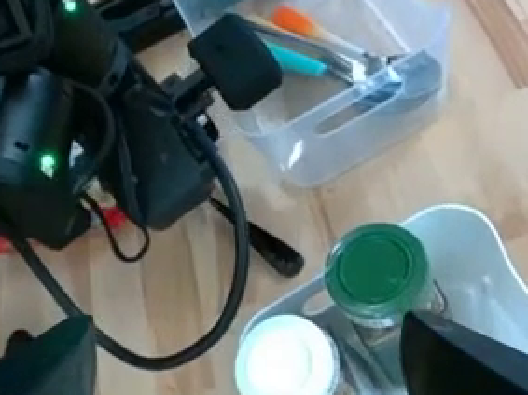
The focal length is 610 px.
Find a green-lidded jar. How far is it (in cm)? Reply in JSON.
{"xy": [375, 267], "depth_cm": 25.9}
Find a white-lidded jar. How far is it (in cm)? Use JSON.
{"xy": [284, 360], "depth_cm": 25.9}
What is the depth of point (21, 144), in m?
0.253
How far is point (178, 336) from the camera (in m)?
0.419
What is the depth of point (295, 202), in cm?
42.4
